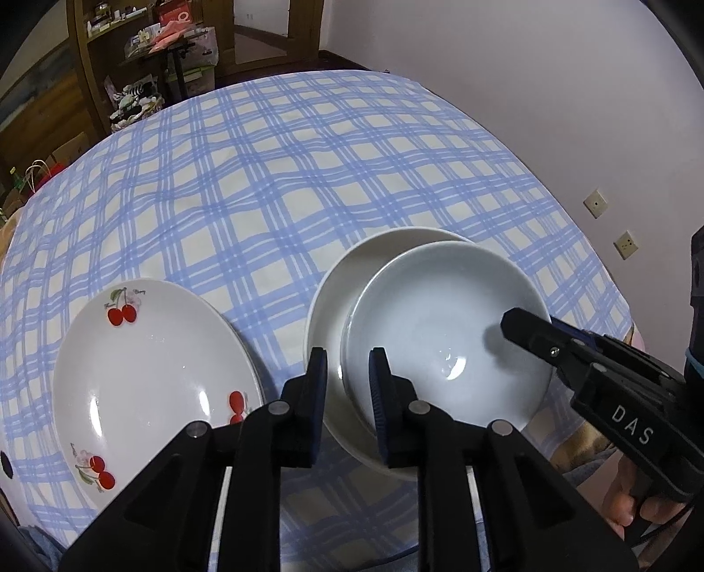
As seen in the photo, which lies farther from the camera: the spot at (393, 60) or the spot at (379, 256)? spot at (393, 60)
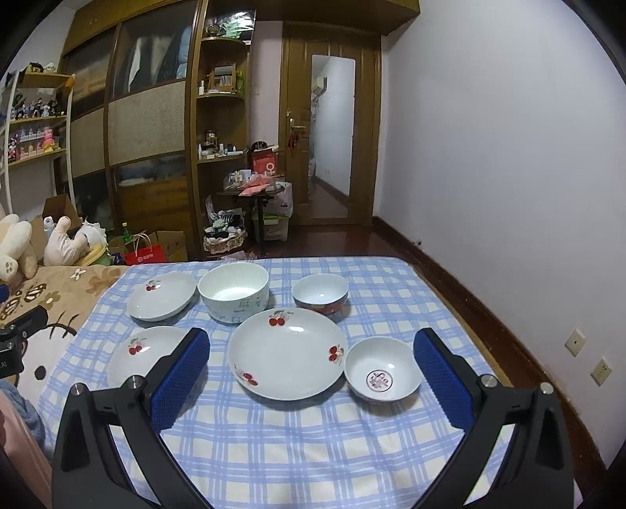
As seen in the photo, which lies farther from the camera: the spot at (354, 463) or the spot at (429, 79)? spot at (429, 79)
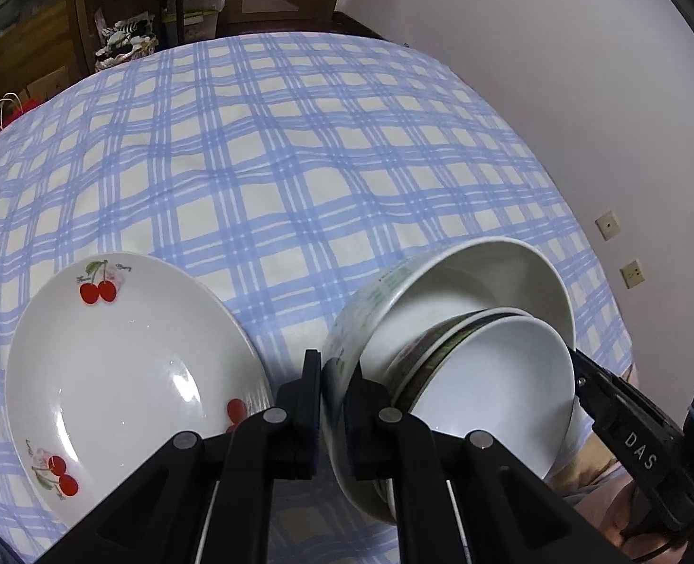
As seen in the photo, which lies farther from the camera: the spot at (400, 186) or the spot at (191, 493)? spot at (400, 186)
